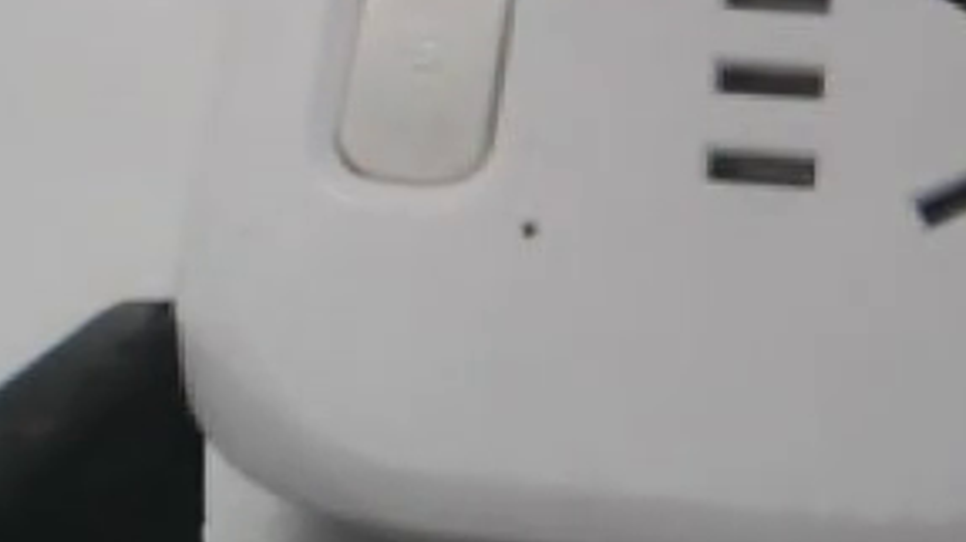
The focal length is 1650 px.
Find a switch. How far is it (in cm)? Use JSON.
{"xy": [429, 52], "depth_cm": 11.8}
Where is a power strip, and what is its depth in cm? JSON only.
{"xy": [698, 193], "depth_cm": 11.2}
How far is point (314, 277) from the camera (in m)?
0.113
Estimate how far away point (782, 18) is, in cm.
11.6
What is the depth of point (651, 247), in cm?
11.1
